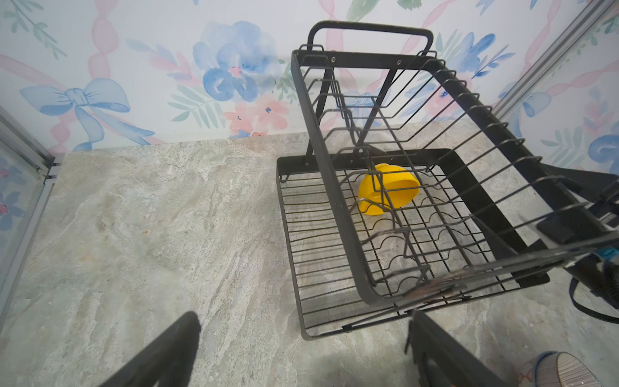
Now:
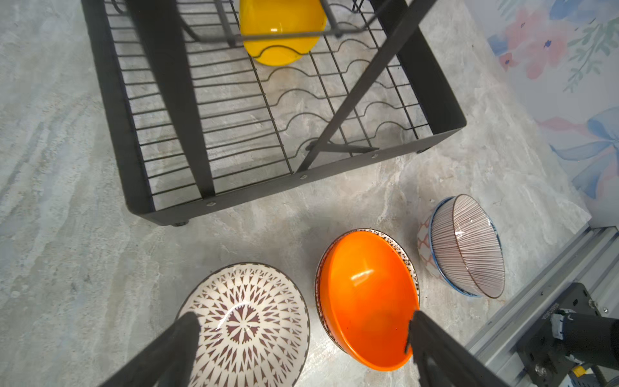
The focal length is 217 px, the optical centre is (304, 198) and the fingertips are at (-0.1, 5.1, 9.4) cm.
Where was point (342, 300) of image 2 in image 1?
out of view
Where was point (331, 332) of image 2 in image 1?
out of view
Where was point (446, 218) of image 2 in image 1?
[552, 377]
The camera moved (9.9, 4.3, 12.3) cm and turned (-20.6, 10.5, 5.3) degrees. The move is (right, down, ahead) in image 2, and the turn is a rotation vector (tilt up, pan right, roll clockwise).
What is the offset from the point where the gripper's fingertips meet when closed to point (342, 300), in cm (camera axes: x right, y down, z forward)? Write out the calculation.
Same point in image 1: out of view, so can't triangulate
Depth ≈ 21.7 cm
Right of the camera ≈ 3.8 cm
Down from the camera ≈ 9.6 cm
Offset = (right, down, depth) - fingertips = (3.8, 9.6, 21.7) - (-0.1, 5.1, 9.4) = (3.9, 4.5, 12.3) cm
Would the fingertips close on that exact spot? no
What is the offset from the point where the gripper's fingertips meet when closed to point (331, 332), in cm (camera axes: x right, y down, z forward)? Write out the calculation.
Same point in image 1: out of view, so can't triangulate
Depth ≈ 19.0 cm
Right of the camera ≈ 2.4 cm
Down from the camera ≈ 10.9 cm
Offset = (right, down, depth) - fingertips = (2.4, 10.9, 19.0) - (-0.1, 5.1, 9.4) = (2.5, 5.8, 9.6) cm
Would the fingertips close on that exact spot? no
